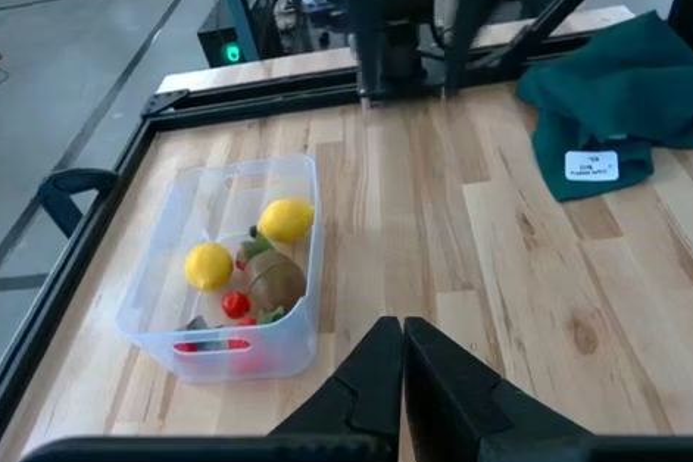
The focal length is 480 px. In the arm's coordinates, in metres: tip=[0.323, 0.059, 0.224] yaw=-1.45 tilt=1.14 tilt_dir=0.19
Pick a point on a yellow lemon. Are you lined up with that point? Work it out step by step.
Yellow lemon: at (284, 224)
Where the gripper would land if lowered vertically: below the picture
Gap right in the picture ~ -0.116 m
Gap up in the picture ~ 0.272 m
Picture right, in the arm's axes = (cos(yaw), sin(yaw)) = (cos(-1.45), sin(-1.45)) = (0.121, -0.993)
Picture up, in the arm's axes = (-sin(yaw), cos(yaw)) = (0.993, 0.121)
Move = gap right * picture right + gap up * picture up = -0.116 * (0.121, -0.993) + 0.272 * (0.993, 0.121) = (0.256, 0.148) m
Target = tip + move = (0.323, 0.059) + (0.256, 0.148) = (0.579, 0.207) m
Length of the move = sqrt(0.256**2 + 0.148**2) = 0.296 m
Lined up (within 0.02 m)? 0.296 >= 0.02, so no
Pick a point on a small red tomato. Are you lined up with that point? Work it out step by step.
Small red tomato: at (236, 305)
Where the gripper would land if lowered vertically: below the picture
Gap right in the picture ~ -0.155 m
Gap up in the picture ~ 0.194 m
Picture right, in the arm's axes = (cos(yaw), sin(yaw)) = (cos(-1.45), sin(-1.45)) = (0.121, -0.993)
Picture up, in the arm's axes = (-sin(yaw), cos(yaw)) = (0.993, 0.121)
Move = gap right * picture right + gap up * picture up = -0.155 * (0.121, -0.993) + 0.194 * (0.993, 0.121) = (0.174, 0.177) m
Target = tip + move = (0.323, 0.059) + (0.174, 0.177) = (0.497, 0.236) m
Length of the move = sqrt(0.174**2 + 0.177**2) = 0.248 m
Lined up (within 0.02 m)? 0.248 >= 0.02, so no
